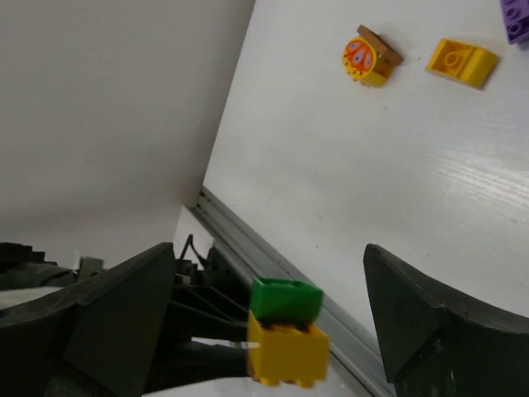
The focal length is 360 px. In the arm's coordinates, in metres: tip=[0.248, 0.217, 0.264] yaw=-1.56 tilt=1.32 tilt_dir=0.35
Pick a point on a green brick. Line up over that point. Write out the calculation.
Green brick: at (281, 301)
Spot straight below the gripper: (518, 280)
Gap right in the picture ≈ -0.024 m
Gap up in the picture ≈ -0.019 m
Picture right, in the arm's axes = (cos(yaw), sin(yaw)) = (cos(-1.56), sin(-1.56)) = (0.011, -1.000)
Picture up, in the arm's axes = (-sin(yaw), cos(yaw)) = (1.000, 0.011)
Move = gap right × picture right + gap up × picture up = -0.024 × (0.011, -1.000) + (-0.019) × (1.000, 0.011) = (-0.019, 0.024) m
Goal = tip + move = (0.248, 0.217) + (-0.019, 0.024) = (0.229, 0.241) m
Length of the move = √((-0.019)² + 0.024²) = 0.031 m
Lined up already (within 0.02 m)? 0.031 ≥ 0.02, so no
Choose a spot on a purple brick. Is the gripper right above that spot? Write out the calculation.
Purple brick: at (524, 5)
Spot straight below the gripper: (518, 280)
Gap right in the picture ≈ 0.051 m
Gap up in the picture ≈ 0.219 m
Picture right, in the arm's axes = (cos(yaw), sin(yaw)) = (cos(-1.56), sin(-1.56)) = (0.011, -1.000)
Picture up, in the arm's axes = (-sin(yaw), cos(yaw)) = (1.000, 0.011)
Move = gap right × picture right + gap up × picture up = 0.051 × (0.011, -1.000) + 0.219 × (1.000, 0.011) = (0.220, -0.049) m
Goal = tip + move = (0.248, 0.217) + (0.220, -0.049) = (0.468, 0.168) m
Length of the move = √(0.220² + (-0.049)²) = 0.225 m
Lined up (within 0.02 m)? 0.225 ≥ 0.02, so no
